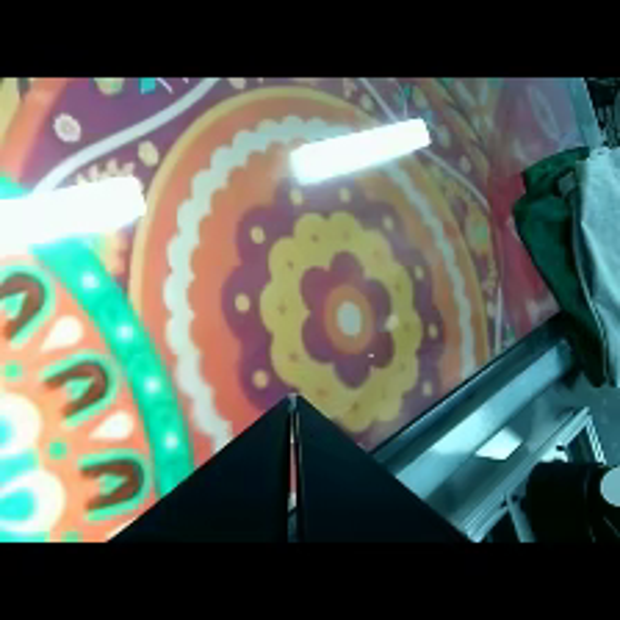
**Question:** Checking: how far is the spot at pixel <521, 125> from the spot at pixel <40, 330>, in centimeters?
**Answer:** About 74.6cm.

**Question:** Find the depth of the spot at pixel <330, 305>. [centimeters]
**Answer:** About 64.5cm.

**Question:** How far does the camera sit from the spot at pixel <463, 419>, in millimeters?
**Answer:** About 763mm.

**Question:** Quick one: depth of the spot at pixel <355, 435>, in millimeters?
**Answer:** About 652mm.

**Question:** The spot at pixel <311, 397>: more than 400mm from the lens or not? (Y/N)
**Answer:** Y.

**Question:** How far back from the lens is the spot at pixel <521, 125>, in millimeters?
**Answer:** About 936mm.

